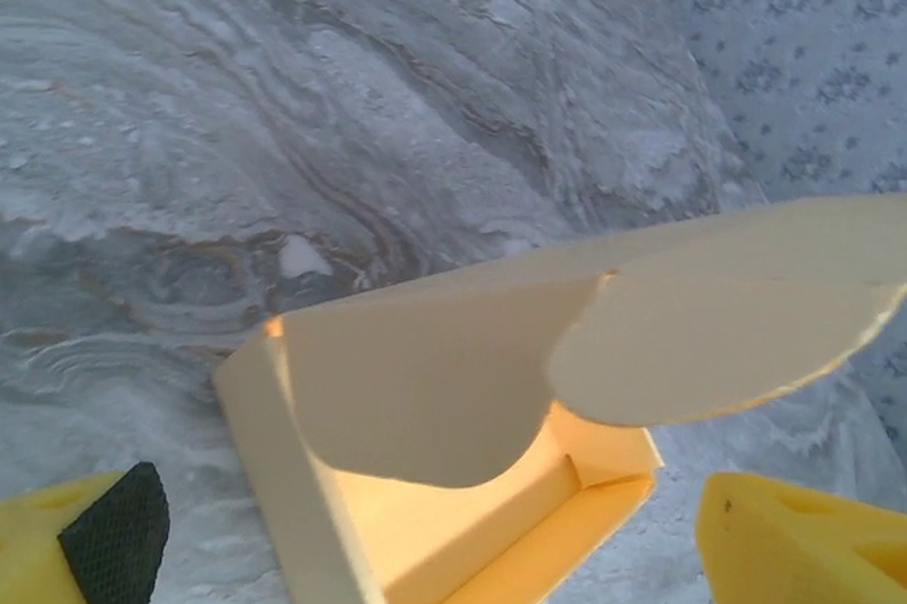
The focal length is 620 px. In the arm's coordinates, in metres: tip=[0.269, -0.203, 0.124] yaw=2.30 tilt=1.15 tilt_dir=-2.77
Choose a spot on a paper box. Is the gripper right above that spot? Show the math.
Paper box: at (435, 463)
Where the gripper would land: (172, 579)
Offset right in the picture ~ 0.018 m
Offset up in the picture ~ 0.014 m
Picture right, in the arm's axes = (cos(yaw), sin(yaw)) = (cos(2.30), sin(2.30)) = (-0.666, 0.746)
Picture up, in the arm's axes = (-sin(yaw), cos(yaw)) = (-0.746, -0.666)
Move = offset right * picture right + offset up * picture up = 0.018 * (-0.666, 0.746) + 0.014 * (-0.746, -0.666) = (-0.022, 0.004) m
Target = tip + move = (0.269, -0.203) + (-0.022, 0.004) = (0.247, -0.199) m
Length of the move = sqrt((-0.022)**2 + 0.004**2) = 0.022 m
Lined up (within 0.02 m)? 0.022 >= 0.02, so no
